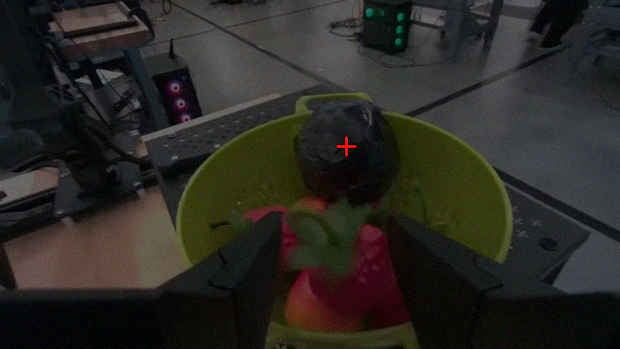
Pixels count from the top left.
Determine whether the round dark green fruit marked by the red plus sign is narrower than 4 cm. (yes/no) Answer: no
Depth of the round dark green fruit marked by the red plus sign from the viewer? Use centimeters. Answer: 16.2 cm
